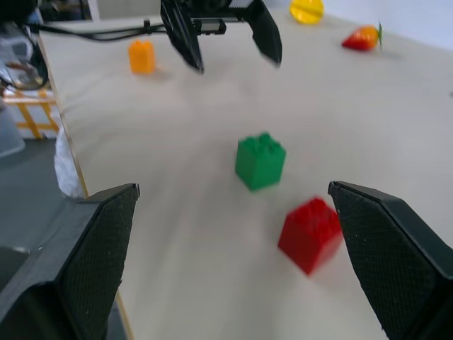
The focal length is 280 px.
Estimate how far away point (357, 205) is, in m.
0.085
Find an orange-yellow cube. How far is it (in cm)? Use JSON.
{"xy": [141, 56], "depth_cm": 42.0}
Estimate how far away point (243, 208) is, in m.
0.231
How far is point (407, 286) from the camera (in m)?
0.063
